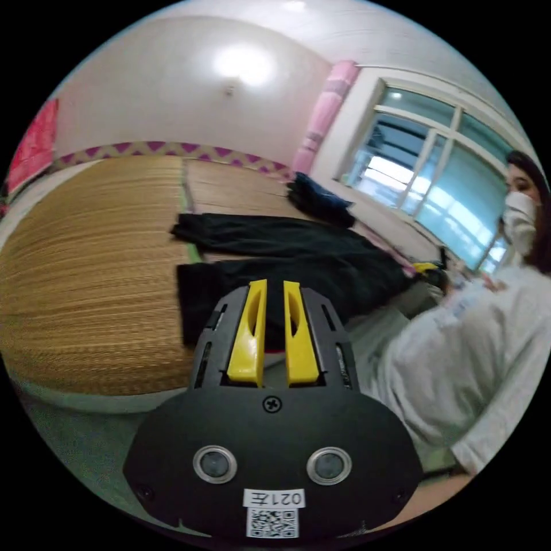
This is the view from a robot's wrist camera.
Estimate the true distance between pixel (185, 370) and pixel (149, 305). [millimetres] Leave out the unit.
118

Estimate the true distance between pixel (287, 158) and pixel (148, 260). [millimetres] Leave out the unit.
2651

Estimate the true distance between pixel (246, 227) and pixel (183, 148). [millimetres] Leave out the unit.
2017

